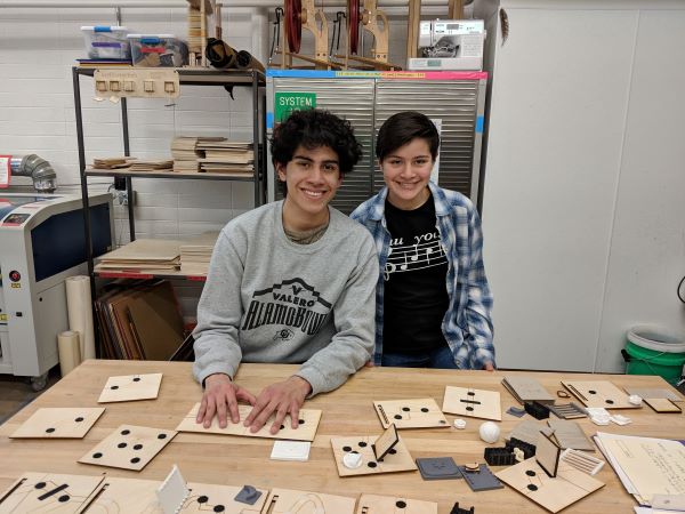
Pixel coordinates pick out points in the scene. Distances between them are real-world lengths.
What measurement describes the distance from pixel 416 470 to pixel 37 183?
3.02 m

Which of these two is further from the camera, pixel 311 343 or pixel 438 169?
pixel 438 169

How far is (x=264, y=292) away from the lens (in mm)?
1368

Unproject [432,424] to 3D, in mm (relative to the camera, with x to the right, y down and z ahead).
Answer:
(185, 345, 1056)

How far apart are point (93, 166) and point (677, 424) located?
2696 millimetres

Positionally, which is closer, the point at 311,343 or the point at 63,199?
the point at 311,343

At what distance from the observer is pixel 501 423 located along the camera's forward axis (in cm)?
108

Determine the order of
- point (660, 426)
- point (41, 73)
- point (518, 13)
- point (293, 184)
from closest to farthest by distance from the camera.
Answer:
1. point (660, 426)
2. point (293, 184)
3. point (518, 13)
4. point (41, 73)

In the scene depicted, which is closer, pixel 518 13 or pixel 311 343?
pixel 311 343

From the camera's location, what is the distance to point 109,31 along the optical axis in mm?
2492

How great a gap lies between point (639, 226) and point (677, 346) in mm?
637

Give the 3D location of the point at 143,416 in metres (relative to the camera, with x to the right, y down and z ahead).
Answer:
(-0.42, 0.33, 1.07)

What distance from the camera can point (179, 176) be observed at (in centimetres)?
261

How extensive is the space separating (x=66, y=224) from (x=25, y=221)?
0.31 meters

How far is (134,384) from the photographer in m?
1.19

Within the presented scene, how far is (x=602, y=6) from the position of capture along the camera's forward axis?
8.05 feet

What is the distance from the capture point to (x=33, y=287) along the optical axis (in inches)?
98.6

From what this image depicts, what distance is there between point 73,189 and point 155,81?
116cm

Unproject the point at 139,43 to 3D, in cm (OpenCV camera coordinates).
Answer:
(-99, -104, 250)

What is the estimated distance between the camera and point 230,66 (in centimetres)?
245

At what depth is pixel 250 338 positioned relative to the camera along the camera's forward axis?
55.2 inches

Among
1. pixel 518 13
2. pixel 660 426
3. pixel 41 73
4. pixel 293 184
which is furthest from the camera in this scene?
pixel 41 73

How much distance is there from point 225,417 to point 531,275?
2.10 metres
